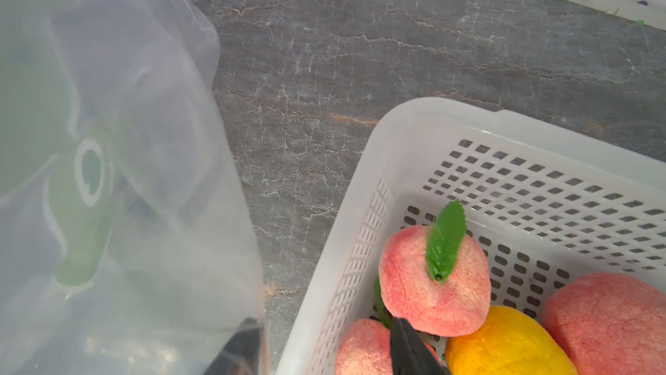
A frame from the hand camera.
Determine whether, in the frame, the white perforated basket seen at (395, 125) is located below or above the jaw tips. above
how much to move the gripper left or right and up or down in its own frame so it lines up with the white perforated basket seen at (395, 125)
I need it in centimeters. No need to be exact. 4 cm right, 4 cm up
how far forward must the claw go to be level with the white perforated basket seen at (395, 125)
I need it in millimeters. 93 mm
